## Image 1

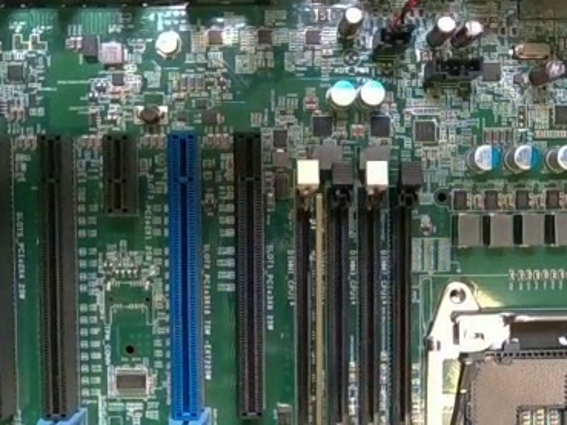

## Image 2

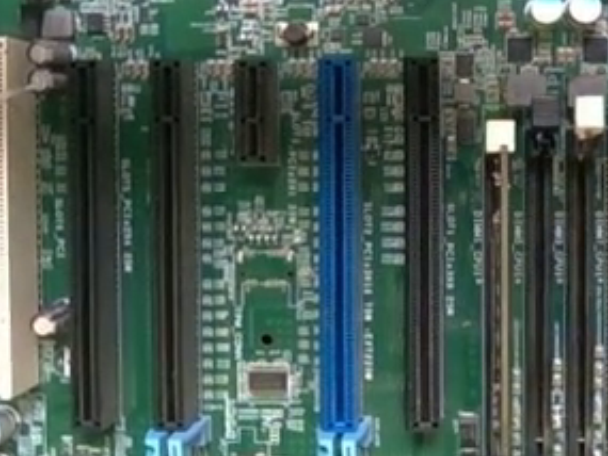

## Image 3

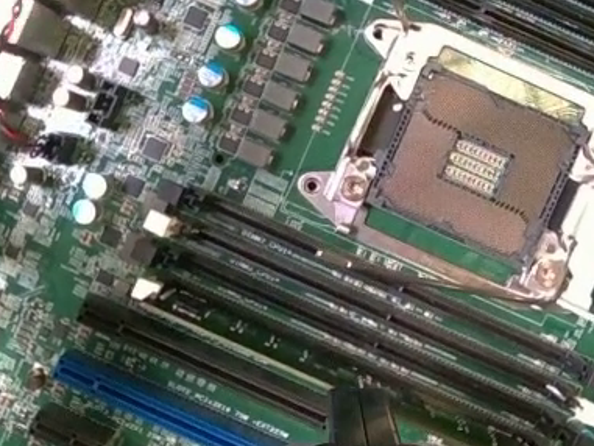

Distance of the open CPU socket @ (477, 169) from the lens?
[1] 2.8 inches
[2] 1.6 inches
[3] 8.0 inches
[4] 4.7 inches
3
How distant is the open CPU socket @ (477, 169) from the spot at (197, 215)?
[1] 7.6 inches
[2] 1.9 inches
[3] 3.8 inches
3
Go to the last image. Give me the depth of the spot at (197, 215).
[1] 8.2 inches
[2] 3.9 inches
1
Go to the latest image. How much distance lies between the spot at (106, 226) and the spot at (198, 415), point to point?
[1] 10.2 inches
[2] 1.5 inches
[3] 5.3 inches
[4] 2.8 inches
4
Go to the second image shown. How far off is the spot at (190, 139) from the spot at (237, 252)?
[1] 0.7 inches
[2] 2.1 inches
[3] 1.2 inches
3
